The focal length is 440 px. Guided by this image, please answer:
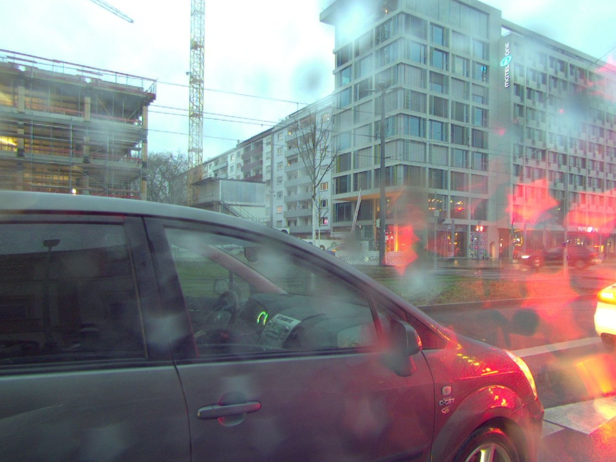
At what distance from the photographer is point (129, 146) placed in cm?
4158

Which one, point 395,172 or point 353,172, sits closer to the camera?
point 395,172

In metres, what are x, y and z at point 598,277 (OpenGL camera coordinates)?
(3.74, -0.59, -5.94)

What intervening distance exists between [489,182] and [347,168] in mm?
20751

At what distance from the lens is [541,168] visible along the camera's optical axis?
6977 cm

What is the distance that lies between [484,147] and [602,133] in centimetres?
3005

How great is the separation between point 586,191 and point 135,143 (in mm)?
71955

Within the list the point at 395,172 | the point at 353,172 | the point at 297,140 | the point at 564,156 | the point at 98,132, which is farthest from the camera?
the point at 564,156

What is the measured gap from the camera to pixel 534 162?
226 ft

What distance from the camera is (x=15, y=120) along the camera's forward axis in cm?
3915

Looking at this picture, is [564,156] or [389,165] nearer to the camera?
[389,165]

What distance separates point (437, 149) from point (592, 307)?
188 feet

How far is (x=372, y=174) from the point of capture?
6000 cm

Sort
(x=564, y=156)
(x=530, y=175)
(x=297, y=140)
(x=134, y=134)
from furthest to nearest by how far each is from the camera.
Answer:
(x=564, y=156) > (x=530, y=175) > (x=134, y=134) > (x=297, y=140)

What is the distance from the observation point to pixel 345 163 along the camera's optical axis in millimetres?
65299

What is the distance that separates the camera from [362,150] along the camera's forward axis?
2444 inches

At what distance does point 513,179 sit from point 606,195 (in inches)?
1097

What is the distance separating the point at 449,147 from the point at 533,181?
659 inches

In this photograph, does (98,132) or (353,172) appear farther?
(353,172)

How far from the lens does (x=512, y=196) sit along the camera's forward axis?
6570cm

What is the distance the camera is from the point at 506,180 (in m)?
65.1

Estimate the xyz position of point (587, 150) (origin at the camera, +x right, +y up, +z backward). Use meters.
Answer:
(46.80, 12.99, -77.37)

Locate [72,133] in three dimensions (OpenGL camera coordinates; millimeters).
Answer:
(-21619, 8559, -39116)
